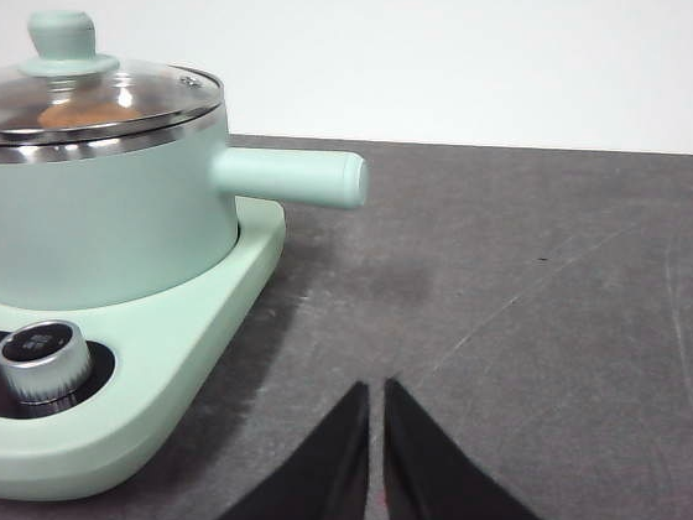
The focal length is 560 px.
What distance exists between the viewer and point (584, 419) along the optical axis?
0.294m

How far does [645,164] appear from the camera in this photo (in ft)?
2.110

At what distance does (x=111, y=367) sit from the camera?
25.5cm

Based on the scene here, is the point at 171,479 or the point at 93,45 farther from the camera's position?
the point at 93,45

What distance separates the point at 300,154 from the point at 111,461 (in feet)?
0.578

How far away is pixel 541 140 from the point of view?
2.263 feet

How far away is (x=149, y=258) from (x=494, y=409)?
0.202 meters

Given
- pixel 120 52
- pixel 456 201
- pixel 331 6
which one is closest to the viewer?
pixel 456 201

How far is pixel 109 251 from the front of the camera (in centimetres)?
28.9

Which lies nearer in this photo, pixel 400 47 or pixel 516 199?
pixel 516 199

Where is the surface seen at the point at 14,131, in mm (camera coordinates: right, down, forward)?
(-147, -57, 256)

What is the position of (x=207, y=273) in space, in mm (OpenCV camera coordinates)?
(-80, 8, 327)

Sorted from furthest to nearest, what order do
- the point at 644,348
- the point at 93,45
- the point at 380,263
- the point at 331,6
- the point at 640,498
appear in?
1. the point at 331,6
2. the point at 380,263
3. the point at 644,348
4. the point at 93,45
5. the point at 640,498

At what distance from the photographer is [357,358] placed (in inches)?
13.52

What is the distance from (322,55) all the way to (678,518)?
61.1cm

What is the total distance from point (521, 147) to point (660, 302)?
35.4 cm

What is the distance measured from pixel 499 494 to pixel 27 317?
0.933 feet

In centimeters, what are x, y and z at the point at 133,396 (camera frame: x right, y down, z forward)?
(-8.9, 5.8, 23.9)

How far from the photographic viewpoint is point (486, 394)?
1.025 feet

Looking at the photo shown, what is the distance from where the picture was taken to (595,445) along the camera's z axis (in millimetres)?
279

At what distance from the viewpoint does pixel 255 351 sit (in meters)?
0.352

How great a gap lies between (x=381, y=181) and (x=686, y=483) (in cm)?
41.4

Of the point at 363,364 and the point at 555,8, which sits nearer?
the point at 363,364
